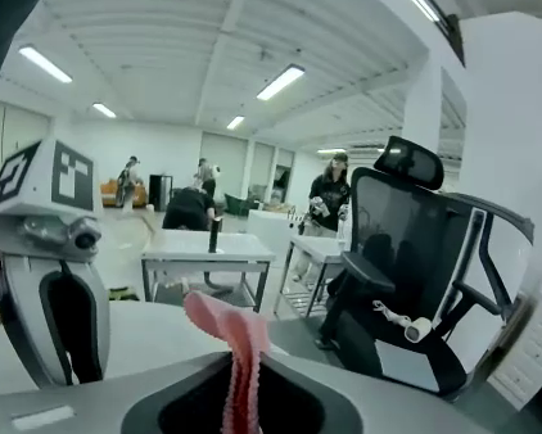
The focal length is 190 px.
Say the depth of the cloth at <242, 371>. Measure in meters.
0.069
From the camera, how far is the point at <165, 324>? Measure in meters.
0.213
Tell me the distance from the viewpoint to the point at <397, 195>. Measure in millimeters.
859
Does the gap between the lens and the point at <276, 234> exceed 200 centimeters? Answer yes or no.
yes
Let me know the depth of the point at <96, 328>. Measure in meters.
0.104
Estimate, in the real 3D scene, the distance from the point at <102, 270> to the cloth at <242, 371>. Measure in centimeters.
262.0
